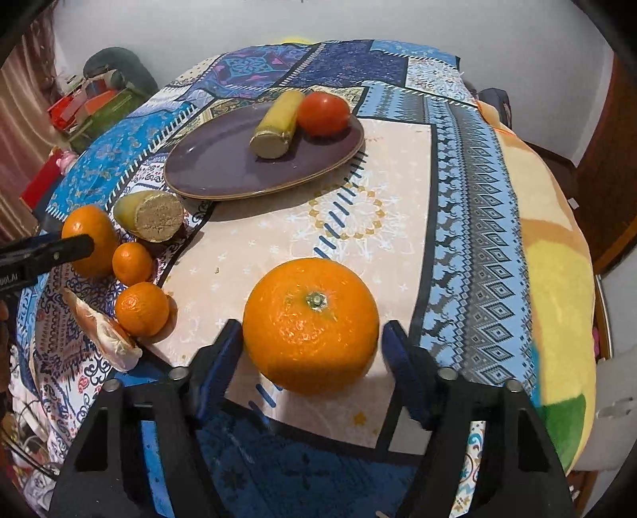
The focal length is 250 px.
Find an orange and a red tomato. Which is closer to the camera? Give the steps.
Orange: at (310, 315), depth ~ 9.2 cm
Red tomato: at (323, 114), depth ~ 18.7 cm
Comparison: 9.2 < 18.7
Answer: orange
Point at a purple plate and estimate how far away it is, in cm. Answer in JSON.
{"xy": [213, 164], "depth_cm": 21.1}
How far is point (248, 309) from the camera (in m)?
0.103
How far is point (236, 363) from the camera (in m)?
0.094
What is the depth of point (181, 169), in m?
0.198
